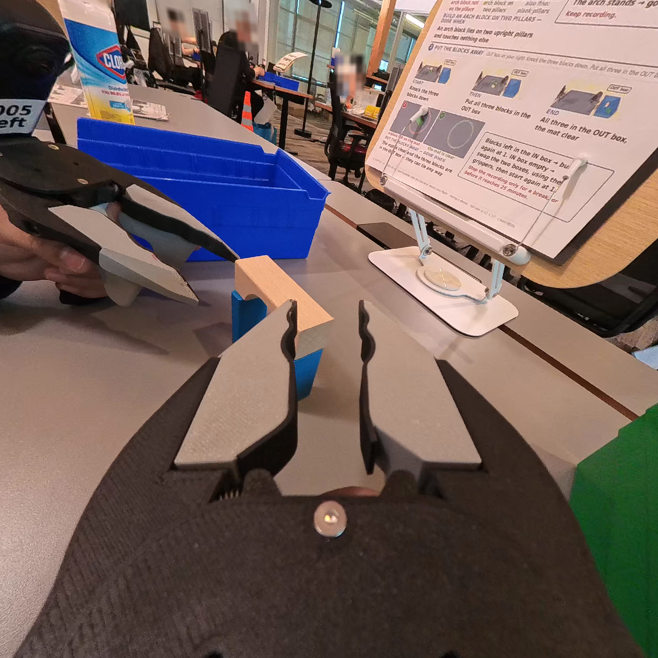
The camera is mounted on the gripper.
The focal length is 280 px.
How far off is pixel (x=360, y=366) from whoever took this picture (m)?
about 0.288 m

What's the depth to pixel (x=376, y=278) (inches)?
about 17.1 in

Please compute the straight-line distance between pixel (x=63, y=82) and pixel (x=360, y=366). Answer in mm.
about 1517 mm

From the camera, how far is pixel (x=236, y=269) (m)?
about 0.220 m

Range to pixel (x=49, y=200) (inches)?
about 7.1 in

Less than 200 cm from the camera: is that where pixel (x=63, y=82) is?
yep

